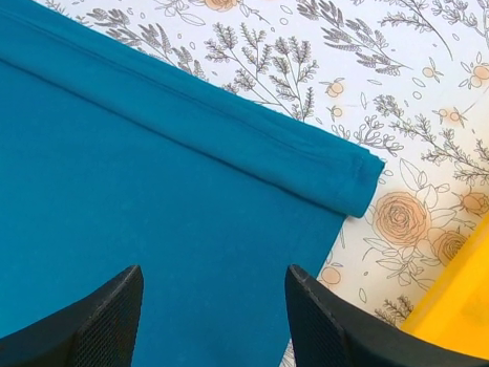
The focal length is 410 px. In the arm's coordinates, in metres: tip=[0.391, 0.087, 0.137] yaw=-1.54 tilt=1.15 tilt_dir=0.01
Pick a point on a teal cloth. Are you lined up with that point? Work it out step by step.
Teal cloth: at (54, 158)
Spot straight below the gripper: (208, 303)
Offset right in the picture ≈ -0.109 m
Offset up in the picture ≈ 0.097 m
Picture right, in the arm's axes = (cos(yaw), sin(yaw)) = (cos(-1.54), sin(-1.54)) = (0.031, -1.000)
Picture up, in the arm's axes = (-sin(yaw), cos(yaw)) = (1.000, 0.031)
Move = offset right * picture right + offset up * picture up = -0.109 * (0.031, -1.000) + 0.097 * (1.000, 0.031) = (0.094, 0.112) m
New position = tip + move = (0.391, 0.087) + (0.094, 0.112) = (0.485, 0.199) m
Length of the move = sqrt(0.094^2 + 0.112^2) = 0.146 m
Lined up (within 0.02 m)? 0.146 >= 0.02, so no
